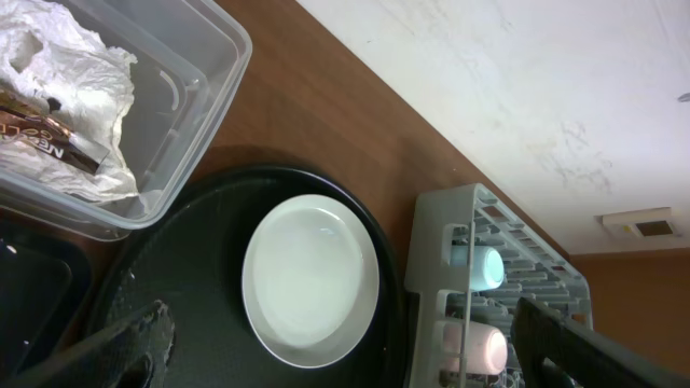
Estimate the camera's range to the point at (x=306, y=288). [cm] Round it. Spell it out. forty centimetres
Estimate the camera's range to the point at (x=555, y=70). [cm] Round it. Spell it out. fifty centimetres
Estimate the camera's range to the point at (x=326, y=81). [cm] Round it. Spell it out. fifty centimetres
